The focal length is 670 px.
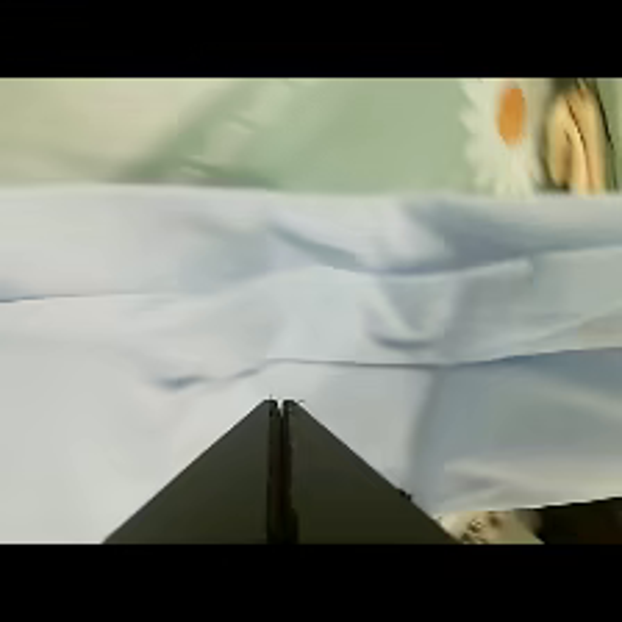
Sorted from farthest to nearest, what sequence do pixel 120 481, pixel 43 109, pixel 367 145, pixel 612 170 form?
1. pixel 612 170
2. pixel 367 145
3. pixel 120 481
4. pixel 43 109

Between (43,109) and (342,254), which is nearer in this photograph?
(43,109)

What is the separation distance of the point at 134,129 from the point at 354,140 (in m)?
0.136

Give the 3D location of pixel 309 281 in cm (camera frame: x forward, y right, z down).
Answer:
(37.3, 1.1, -2.2)

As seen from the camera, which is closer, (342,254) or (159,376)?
(159,376)

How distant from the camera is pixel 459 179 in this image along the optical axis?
441 millimetres

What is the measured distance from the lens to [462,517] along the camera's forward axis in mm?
497

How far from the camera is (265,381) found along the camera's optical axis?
1.184 ft

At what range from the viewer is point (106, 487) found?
0.308 meters

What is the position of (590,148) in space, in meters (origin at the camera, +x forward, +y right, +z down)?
(0.502, 0.226, -0.131)

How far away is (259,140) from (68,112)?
0.098m

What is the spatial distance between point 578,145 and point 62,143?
39.5cm

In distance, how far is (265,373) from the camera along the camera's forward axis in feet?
1.181

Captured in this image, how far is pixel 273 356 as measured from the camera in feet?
1.188

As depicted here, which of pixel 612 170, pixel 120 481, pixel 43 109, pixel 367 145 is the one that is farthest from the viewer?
pixel 612 170

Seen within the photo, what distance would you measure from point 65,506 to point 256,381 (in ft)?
0.373

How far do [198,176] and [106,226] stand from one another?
0.050 metres

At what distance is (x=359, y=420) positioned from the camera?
1.379 ft

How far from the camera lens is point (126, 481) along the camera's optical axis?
31.4cm

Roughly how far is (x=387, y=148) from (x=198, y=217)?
0.136 metres

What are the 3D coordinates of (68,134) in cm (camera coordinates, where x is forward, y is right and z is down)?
(26.0, -8.7, -7.3)

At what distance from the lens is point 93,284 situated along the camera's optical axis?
0.929 ft
